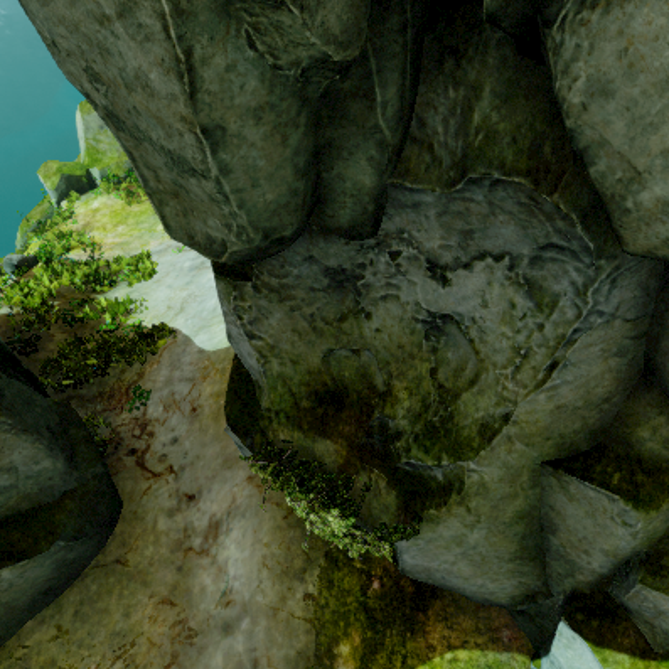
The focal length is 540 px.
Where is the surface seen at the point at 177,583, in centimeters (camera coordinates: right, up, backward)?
(-281, -462, -1001)

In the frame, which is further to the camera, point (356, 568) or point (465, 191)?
point (356, 568)

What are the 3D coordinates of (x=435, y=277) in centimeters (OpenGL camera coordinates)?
(105, 56, -543)

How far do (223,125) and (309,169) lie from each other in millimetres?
910

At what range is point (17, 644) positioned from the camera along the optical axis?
9.94 m

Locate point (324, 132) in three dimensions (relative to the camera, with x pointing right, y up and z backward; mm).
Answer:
(-38, 1509, -4315)

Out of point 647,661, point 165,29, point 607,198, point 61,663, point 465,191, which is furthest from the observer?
point 61,663

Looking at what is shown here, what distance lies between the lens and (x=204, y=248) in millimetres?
5119

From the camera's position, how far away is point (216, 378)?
11489mm

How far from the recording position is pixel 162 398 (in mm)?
11996

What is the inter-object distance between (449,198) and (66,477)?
8944 millimetres

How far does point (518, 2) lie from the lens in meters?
3.22

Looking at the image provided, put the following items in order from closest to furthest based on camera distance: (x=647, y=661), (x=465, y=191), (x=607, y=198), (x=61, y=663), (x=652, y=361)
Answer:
(x=607, y=198) → (x=465, y=191) → (x=652, y=361) → (x=647, y=661) → (x=61, y=663)

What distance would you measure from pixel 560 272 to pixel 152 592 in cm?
927

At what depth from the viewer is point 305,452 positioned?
6732 mm

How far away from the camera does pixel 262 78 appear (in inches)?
140

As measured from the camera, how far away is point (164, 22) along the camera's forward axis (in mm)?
3180

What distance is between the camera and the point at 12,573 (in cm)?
954

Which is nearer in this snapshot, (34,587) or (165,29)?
(165,29)

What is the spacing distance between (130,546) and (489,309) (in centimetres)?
874

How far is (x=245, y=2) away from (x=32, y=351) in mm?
12452

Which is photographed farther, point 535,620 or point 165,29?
point 535,620

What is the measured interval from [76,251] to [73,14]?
1733cm
